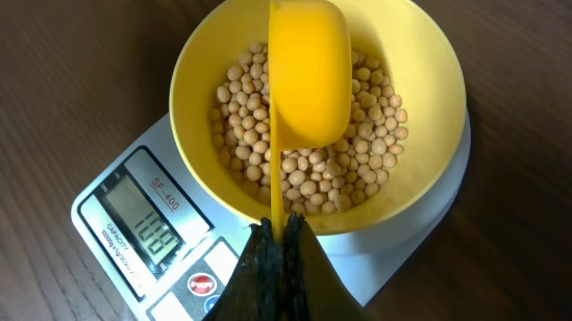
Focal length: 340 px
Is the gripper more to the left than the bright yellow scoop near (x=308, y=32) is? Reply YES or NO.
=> YES.
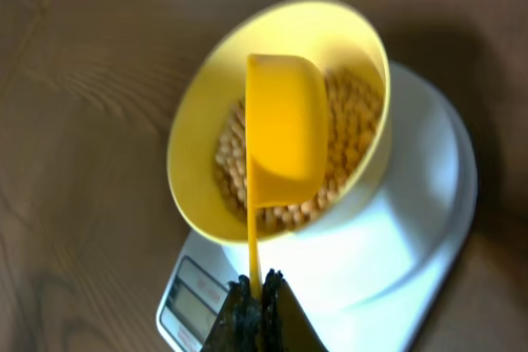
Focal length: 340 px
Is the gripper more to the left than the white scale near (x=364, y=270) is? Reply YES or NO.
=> YES.
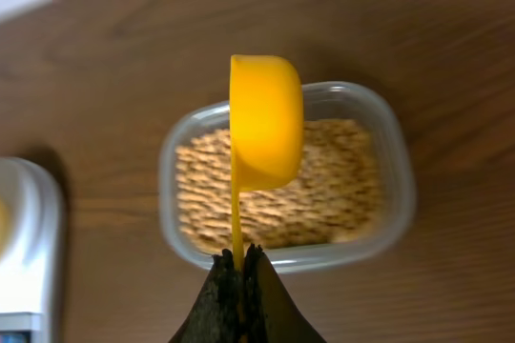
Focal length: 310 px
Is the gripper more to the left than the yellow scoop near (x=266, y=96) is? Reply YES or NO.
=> YES.
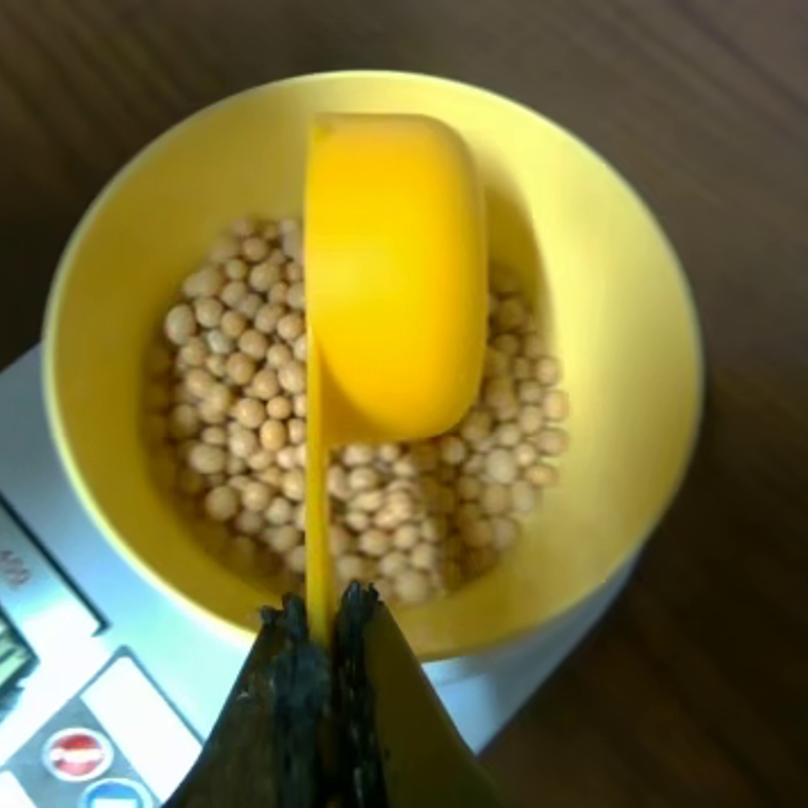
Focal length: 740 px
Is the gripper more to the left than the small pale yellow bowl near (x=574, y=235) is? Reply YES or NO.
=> YES.
